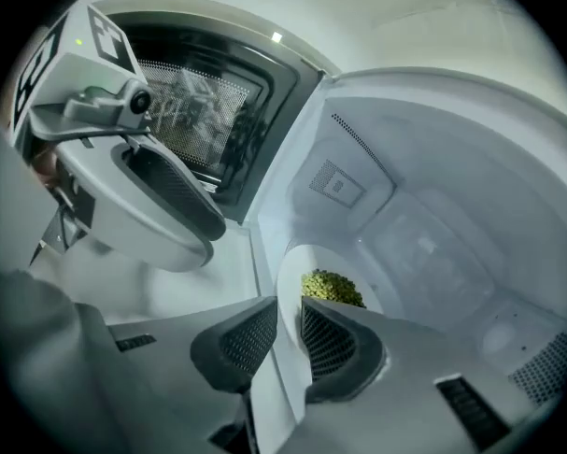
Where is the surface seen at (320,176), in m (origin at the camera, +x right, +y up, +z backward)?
(0.059, 0.081, -0.213)

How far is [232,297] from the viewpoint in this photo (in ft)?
0.48

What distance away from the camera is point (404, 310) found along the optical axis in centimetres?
19.2

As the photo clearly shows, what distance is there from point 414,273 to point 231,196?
34.8 cm

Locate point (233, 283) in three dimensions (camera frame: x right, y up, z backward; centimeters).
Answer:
(-6.1, -6.9, -16.2)

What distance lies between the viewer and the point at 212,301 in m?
0.13

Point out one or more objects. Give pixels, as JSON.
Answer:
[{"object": "white plate", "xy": [290, 276]}]

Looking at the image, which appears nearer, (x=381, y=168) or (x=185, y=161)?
(x=185, y=161)

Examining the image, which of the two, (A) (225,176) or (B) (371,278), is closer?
(A) (225,176)

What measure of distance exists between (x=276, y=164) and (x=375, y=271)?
282 millimetres

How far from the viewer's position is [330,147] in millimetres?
170

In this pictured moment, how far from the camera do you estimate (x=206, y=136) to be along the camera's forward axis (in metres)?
0.15

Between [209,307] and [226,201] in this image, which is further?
[226,201]

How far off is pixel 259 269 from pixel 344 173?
0.20 m

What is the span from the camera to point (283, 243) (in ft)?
0.62

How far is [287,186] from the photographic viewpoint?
0.621 ft

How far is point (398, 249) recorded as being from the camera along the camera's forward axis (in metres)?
0.24

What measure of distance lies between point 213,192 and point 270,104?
0.13 metres
